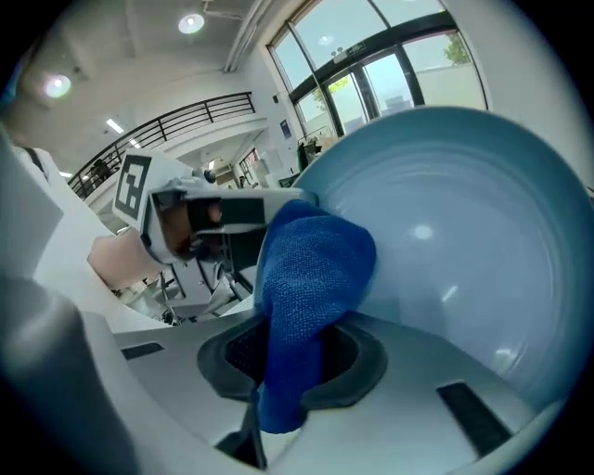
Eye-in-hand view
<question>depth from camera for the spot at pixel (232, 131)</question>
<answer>The camera sees the spot at pixel (232, 131) at a depth of 310.5 centimeters.</answer>
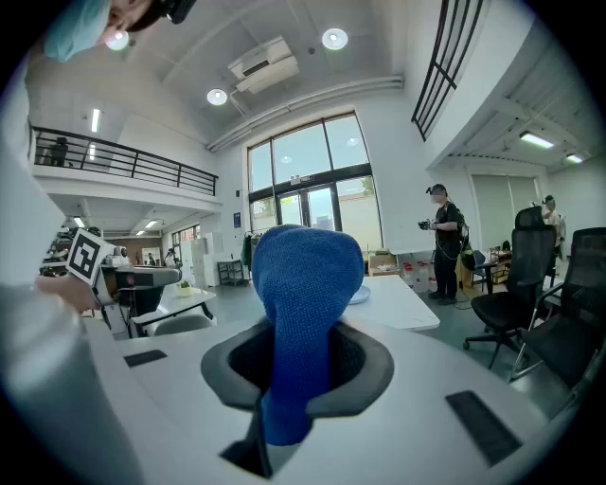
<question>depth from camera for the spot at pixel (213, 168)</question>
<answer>The camera sees the spot at pixel (213, 168) at a depth of 426.3 centimeters.</answer>
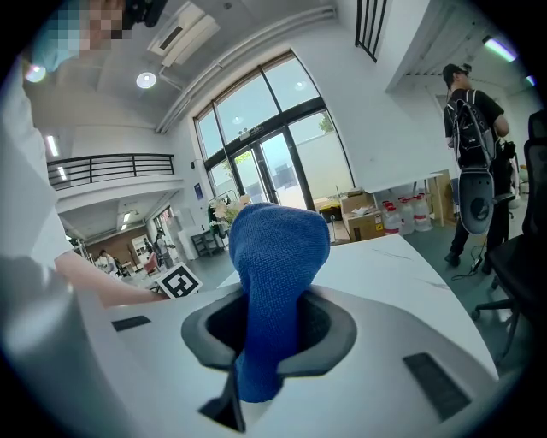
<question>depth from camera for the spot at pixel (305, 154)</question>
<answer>The camera sees the spot at pixel (305, 154) at a depth of 245.6 centimeters.</answer>
